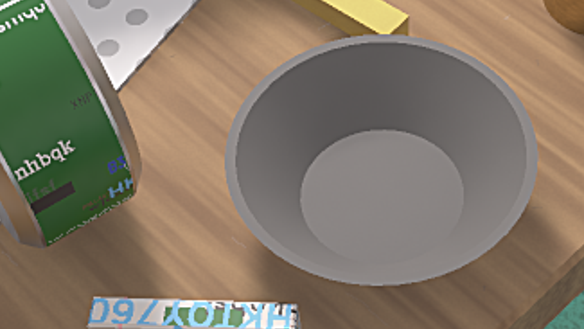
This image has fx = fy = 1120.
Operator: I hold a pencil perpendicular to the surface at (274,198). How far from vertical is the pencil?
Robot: 52 deg.
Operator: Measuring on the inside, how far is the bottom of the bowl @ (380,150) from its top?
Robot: 0.020m.
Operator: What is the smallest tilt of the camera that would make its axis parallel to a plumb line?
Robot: 37 deg.
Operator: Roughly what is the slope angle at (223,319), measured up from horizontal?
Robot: 2 deg.
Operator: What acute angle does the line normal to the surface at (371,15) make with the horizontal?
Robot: 89 deg.
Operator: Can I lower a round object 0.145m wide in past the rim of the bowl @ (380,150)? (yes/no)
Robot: No.
